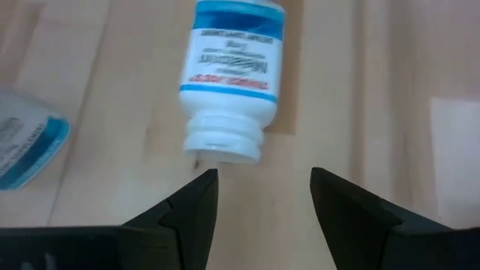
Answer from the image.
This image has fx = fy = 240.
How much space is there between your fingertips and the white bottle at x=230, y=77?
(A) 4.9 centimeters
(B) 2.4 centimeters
(A)
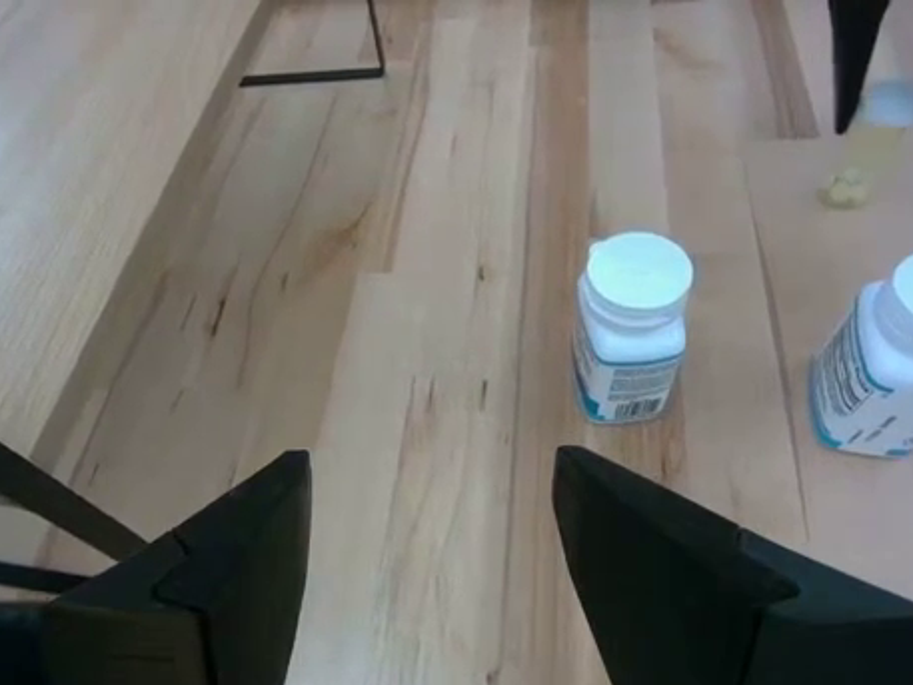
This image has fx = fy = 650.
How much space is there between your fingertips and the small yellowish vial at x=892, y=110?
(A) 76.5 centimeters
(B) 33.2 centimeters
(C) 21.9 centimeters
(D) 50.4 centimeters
(B)
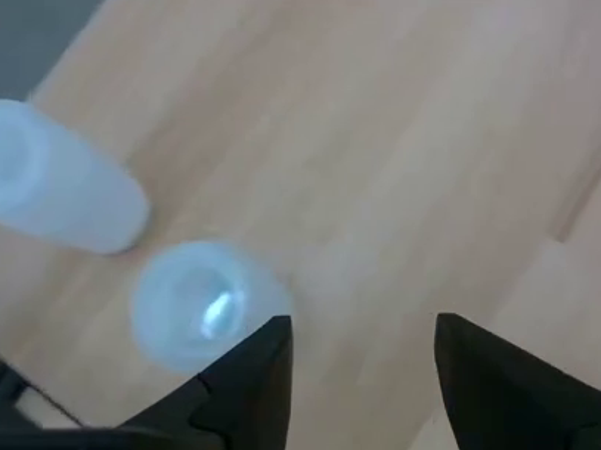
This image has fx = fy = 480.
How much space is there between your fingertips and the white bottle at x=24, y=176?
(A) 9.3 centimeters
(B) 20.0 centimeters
(A)
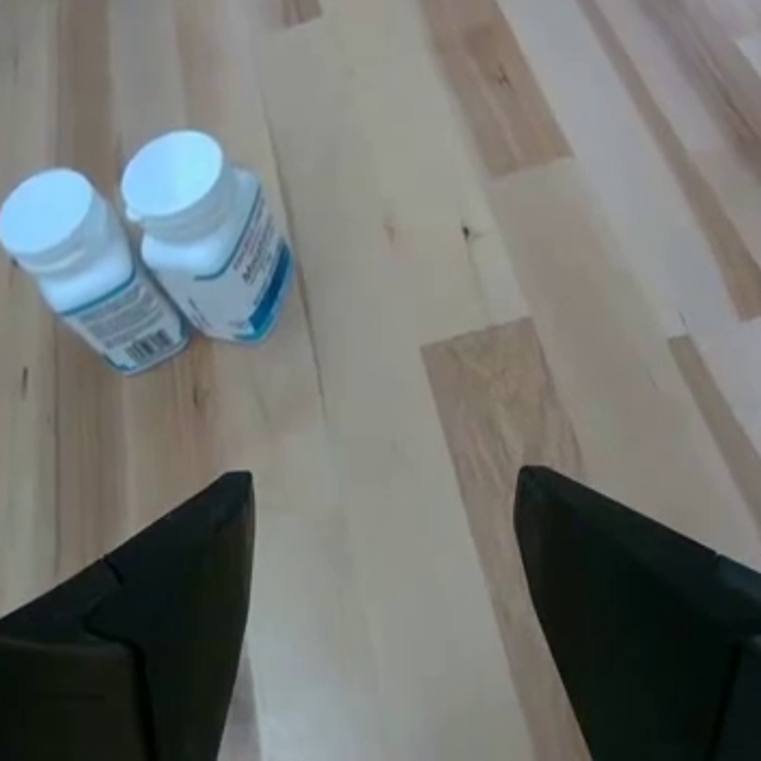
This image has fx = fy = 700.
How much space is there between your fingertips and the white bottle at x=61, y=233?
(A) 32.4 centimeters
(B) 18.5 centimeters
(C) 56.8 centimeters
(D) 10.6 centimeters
(B)
